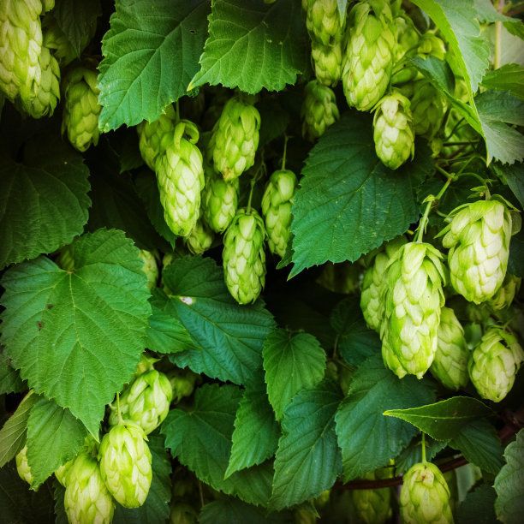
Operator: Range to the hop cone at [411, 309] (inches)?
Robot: About 12.4 inches.
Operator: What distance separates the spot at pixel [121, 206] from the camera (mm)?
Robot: About 386 millimetres.
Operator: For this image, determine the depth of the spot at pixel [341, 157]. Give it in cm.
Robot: About 35.6 centimetres.
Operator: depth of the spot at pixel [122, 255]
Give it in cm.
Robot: About 35.2 centimetres.
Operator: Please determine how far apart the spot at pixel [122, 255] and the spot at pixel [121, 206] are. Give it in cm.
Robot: About 4.0 centimetres.
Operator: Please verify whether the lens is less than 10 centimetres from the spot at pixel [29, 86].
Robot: Nope.
